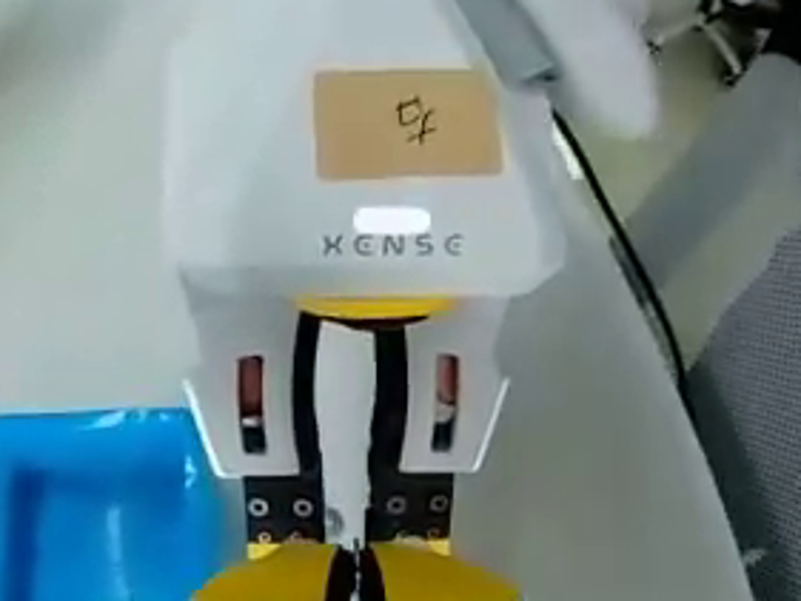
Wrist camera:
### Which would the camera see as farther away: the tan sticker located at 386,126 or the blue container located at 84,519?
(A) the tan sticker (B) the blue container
B

